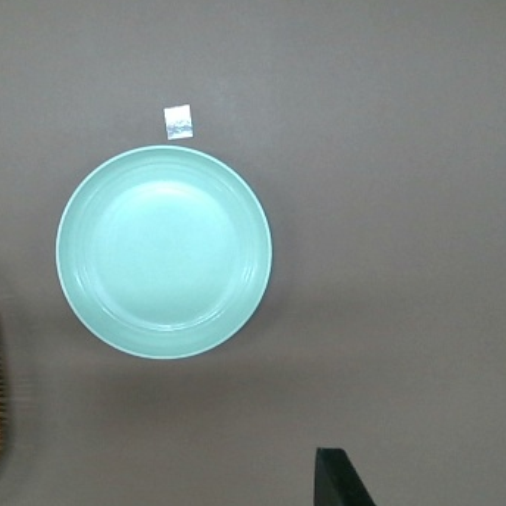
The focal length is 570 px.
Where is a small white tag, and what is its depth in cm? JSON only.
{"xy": [177, 116], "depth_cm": 53.9}
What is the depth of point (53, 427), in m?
0.568
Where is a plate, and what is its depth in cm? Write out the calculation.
Location: (165, 234)
Edges: (56, 252), (271, 252)
Apparent size = 271 - 56 = 215 px
True size: about 19.8 cm
Depth = focal length * true size / apparent size = 570 * 19.8 / 215 = 52.5 cm
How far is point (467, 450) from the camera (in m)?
0.561
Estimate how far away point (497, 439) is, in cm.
56.0
